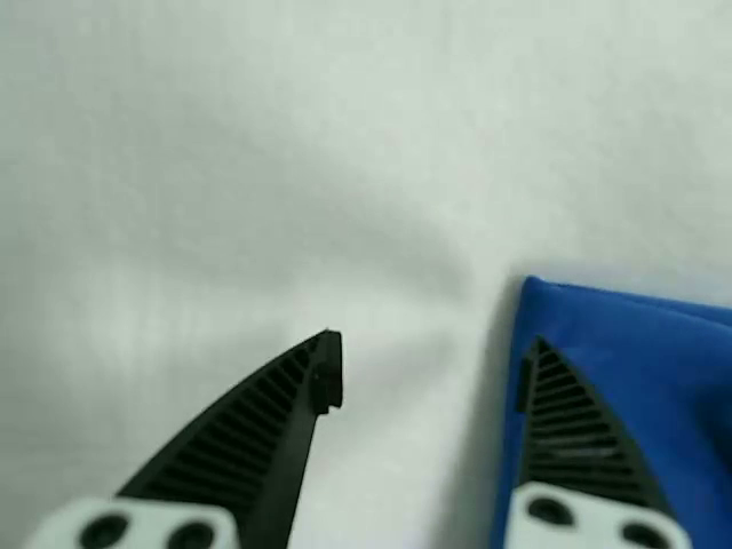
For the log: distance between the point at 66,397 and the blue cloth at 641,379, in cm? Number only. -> 16.1
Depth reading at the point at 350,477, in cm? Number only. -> 15.6
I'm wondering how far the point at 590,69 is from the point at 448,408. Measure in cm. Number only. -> 9.5
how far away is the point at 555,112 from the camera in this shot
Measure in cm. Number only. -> 12.3
